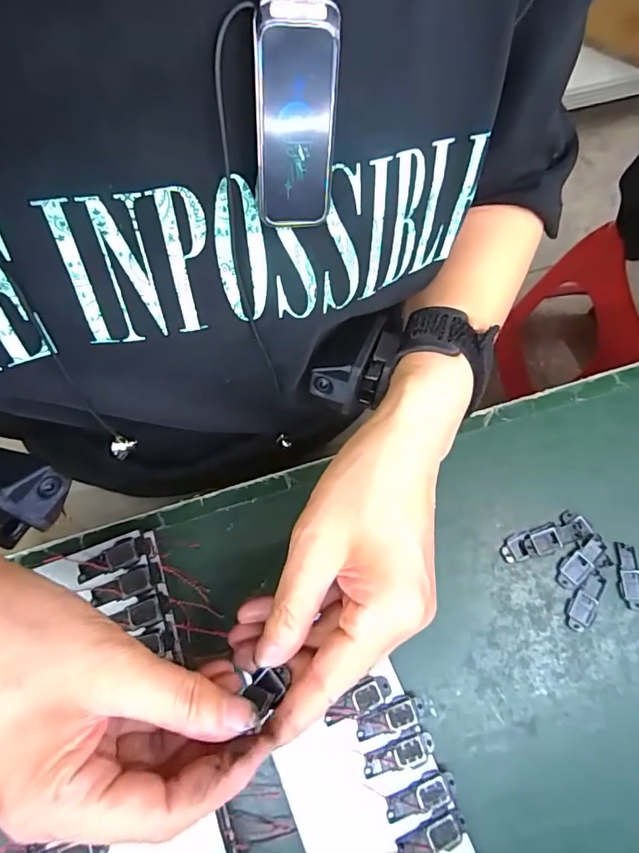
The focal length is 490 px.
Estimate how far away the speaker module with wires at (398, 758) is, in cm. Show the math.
Edges: (363, 771), (433, 745)
Real span ≈ 4.1 cm
Span in pixels = √((433 − 363)² + (771 − 745)²) = 75 px
Distance = focal length × real span / span in pixels = 490 × 4.1 / 75 = 26.8 cm
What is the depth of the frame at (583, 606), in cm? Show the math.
Edges: (592, 574), (575, 631)
Real span ≈ 3.7 cm
Span in pixels = √((592 − 575)² + (631 − 574)²) = 59 px
Distance = focal length × real span / span in pixels = 490 × 3.7 / 59 = 30.7 cm
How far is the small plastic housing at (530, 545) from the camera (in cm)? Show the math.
Edges: (500, 554), (558, 536)
Real span ≈ 3.9 cm
Span in pixels = √((558 − 500)² + (554 − 536)²) = 61 px
Distance = focal length × real span / span in pixels = 490 × 3.9 / 61 = 31.3 cm
